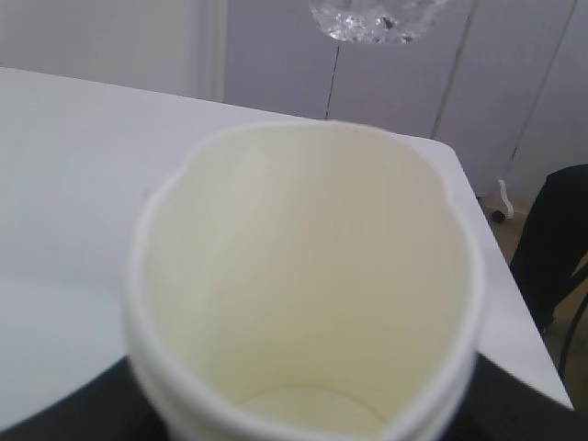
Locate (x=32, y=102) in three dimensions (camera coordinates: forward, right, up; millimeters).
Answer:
(462, -265, 104)

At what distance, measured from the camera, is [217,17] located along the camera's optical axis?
1.249m

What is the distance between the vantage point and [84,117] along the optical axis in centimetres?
44.6

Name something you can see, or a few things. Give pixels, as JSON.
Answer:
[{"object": "bottle", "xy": [377, 18]}, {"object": "cup", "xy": [303, 286]}]

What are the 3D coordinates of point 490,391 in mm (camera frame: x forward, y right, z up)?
(73, 31, -30)

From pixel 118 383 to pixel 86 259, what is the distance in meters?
0.209

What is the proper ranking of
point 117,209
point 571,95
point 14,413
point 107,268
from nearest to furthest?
1. point 14,413
2. point 107,268
3. point 117,209
4. point 571,95

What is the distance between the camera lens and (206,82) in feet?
4.189

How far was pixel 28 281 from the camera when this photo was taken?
24.5 centimetres

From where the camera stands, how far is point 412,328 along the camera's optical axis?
98 mm

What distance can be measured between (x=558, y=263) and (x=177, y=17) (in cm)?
106.3

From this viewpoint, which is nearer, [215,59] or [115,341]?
[115,341]

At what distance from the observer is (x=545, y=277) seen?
1123 mm

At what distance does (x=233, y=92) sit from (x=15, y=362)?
4.337ft

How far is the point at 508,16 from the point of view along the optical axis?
1.347 meters

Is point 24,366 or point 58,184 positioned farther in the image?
point 58,184

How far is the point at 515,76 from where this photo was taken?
4.712 ft

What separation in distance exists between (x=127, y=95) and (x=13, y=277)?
317mm
